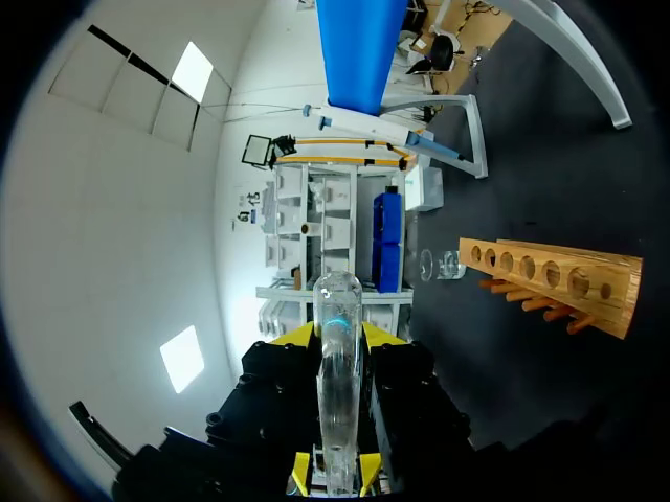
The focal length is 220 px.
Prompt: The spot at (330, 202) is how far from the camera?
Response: 1.82 m.

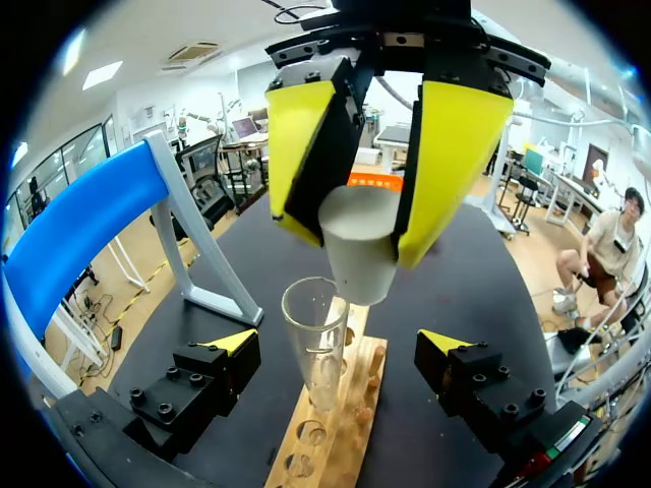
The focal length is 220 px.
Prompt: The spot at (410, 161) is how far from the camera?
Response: 0.06 m.

